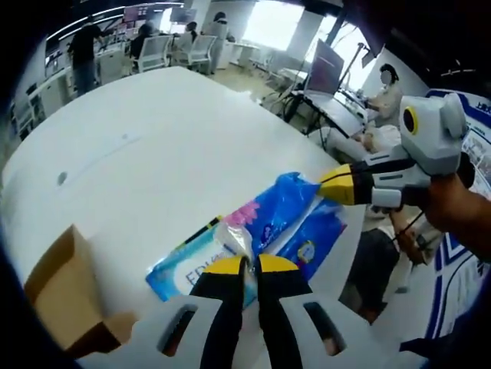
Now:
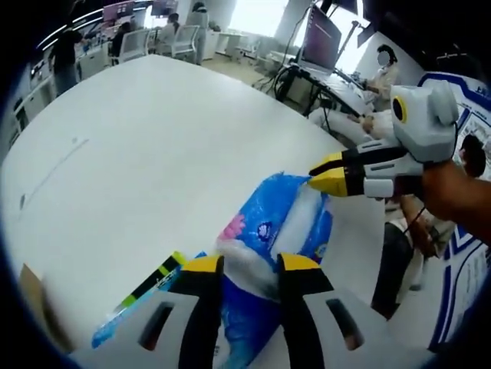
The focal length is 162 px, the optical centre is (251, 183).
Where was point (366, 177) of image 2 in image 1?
moved
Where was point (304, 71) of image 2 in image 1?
[308, 98]
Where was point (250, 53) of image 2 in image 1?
[262, 65]
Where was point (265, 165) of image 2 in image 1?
[275, 170]
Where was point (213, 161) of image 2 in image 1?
[242, 164]
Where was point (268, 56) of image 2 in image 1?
[280, 72]
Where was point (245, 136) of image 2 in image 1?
[262, 150]
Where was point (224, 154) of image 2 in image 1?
[249, 161]
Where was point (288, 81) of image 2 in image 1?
[295, 103]
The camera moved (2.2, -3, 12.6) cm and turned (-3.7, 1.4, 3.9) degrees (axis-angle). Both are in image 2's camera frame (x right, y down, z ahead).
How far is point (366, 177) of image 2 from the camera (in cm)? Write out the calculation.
In image 1: it moved, so can't triangulate
Depth: about 12.7 cm
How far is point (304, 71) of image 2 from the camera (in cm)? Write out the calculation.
In image 1: (308, 98)
Lens distortion: too large to triangulate
Depth: about 38.3 cm
